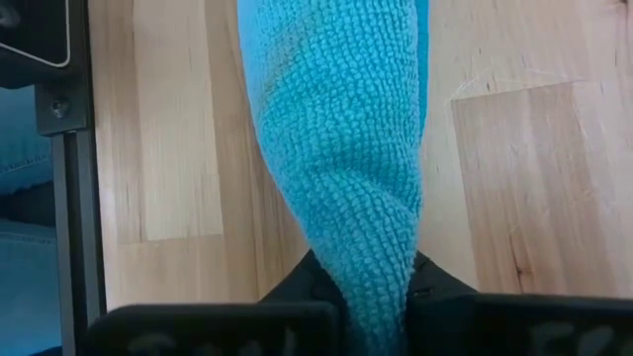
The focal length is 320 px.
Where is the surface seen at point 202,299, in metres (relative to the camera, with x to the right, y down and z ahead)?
(-0.045, 0.047, 0.125)

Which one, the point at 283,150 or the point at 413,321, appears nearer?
the point at 413,321

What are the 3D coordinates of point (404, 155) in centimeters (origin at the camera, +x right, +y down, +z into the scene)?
(2.4, -0.6, 8.6)

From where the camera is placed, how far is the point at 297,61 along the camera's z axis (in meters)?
0.090

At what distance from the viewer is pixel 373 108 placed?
85mm

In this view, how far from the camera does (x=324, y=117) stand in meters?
0.084

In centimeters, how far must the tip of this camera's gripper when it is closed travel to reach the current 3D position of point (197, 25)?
10.3

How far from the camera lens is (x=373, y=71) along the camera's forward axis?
0.285ft

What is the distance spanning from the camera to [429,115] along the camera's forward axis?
0.110 metres

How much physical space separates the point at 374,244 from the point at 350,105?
37 millimetres

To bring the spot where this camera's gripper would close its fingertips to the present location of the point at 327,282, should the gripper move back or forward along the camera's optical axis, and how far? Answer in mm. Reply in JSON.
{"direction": "back", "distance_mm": 43}

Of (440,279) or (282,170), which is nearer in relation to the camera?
(440,279)

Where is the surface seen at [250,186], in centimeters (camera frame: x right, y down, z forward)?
(-2.5, 0.3, 12.3)

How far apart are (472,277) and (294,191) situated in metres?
0.070

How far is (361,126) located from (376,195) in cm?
1.8

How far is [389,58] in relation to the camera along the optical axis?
0.088m

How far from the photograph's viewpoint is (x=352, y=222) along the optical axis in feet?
0.247

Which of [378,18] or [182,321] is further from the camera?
[378,18]

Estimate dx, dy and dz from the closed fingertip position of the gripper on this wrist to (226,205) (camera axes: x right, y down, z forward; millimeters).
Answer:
(-45, -9, 15)

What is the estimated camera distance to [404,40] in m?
0.091

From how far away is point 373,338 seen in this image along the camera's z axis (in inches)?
2.64

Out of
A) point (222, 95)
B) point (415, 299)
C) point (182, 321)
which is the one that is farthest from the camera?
point (222, 95)

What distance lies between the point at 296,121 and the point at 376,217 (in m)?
0.033

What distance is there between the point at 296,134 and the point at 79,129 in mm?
110

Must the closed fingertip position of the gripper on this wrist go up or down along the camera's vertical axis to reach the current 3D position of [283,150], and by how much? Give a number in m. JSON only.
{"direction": "up", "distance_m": 0.026}

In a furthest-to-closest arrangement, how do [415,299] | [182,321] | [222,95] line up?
[222,95], [415,299], [182,321]

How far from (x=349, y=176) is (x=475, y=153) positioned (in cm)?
5.2
